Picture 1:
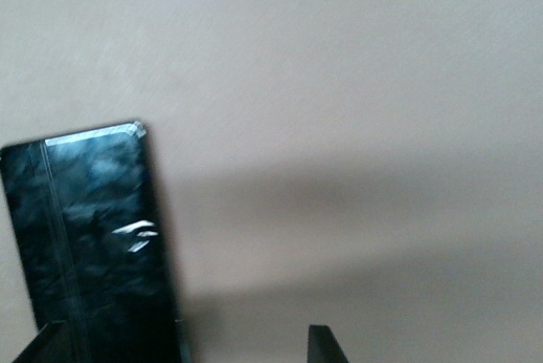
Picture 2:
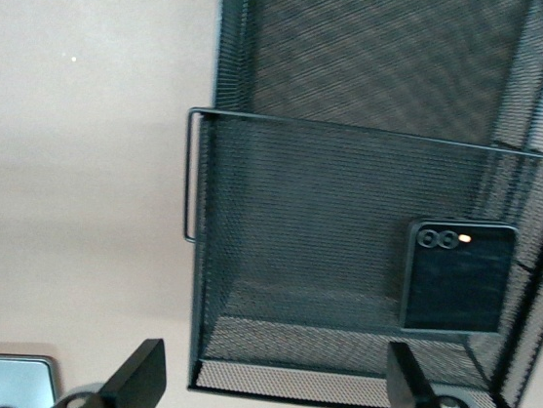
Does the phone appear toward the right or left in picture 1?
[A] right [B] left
[B] left

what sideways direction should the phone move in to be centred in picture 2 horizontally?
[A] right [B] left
[B] left

